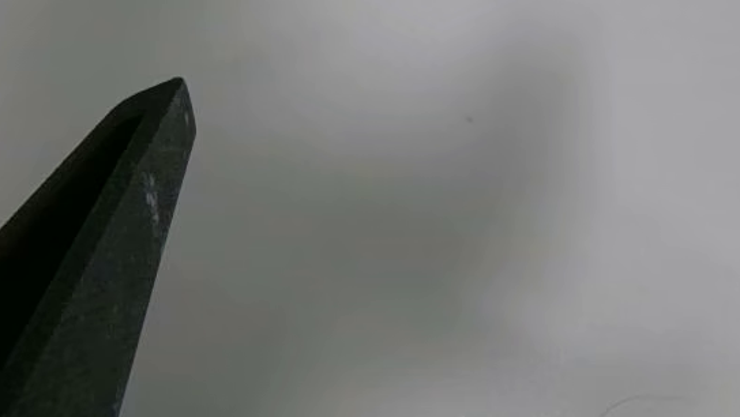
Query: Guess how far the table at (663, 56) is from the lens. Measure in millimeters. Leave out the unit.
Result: 229
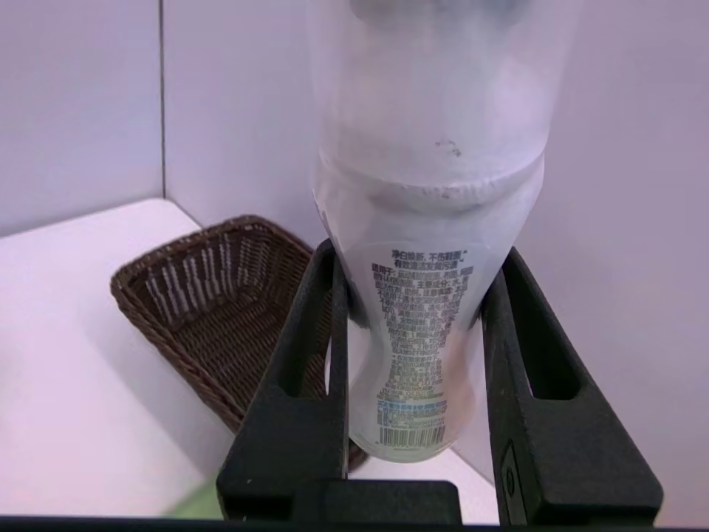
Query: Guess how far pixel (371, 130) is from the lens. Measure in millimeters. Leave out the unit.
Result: 80
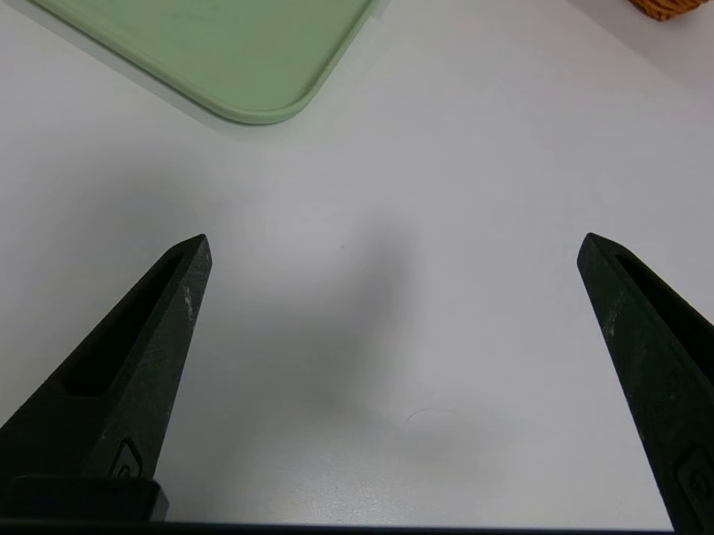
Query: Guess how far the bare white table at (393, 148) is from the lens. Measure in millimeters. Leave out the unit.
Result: 243
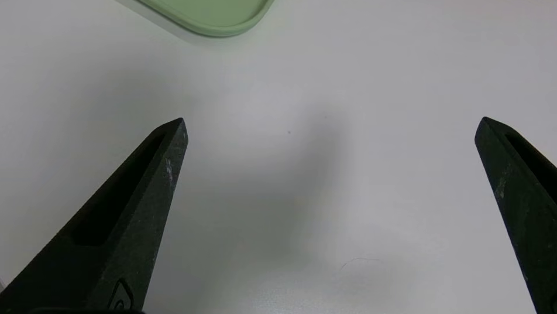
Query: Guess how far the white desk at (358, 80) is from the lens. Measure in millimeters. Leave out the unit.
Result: 240
